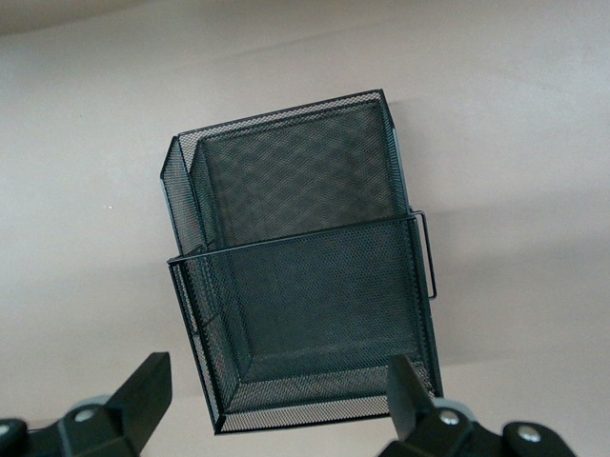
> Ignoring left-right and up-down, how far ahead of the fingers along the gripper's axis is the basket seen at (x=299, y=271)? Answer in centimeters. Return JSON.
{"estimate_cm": 34.7}
